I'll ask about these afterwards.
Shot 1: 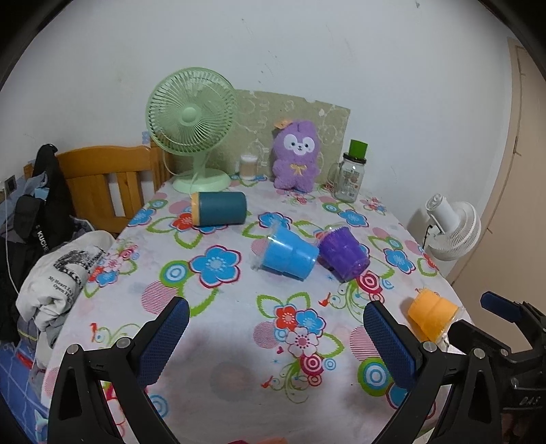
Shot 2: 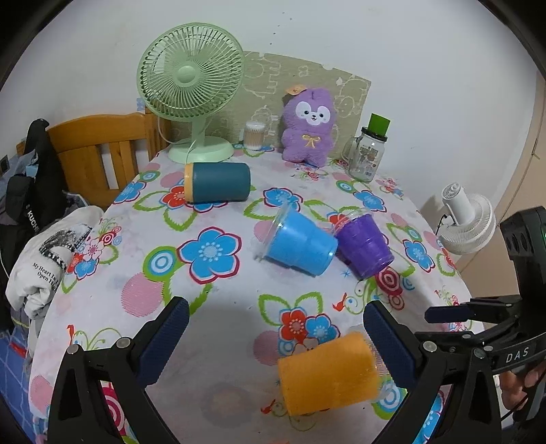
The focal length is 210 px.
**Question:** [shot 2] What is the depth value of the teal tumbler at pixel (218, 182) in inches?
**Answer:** 12.5

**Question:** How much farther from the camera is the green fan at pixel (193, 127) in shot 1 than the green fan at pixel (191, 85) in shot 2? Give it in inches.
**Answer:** 4.1

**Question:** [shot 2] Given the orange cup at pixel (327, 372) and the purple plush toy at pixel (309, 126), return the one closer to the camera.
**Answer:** orange cup

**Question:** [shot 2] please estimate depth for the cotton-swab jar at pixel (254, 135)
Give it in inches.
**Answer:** 20.6

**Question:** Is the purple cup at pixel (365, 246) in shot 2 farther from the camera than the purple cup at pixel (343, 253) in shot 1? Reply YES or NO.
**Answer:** NO

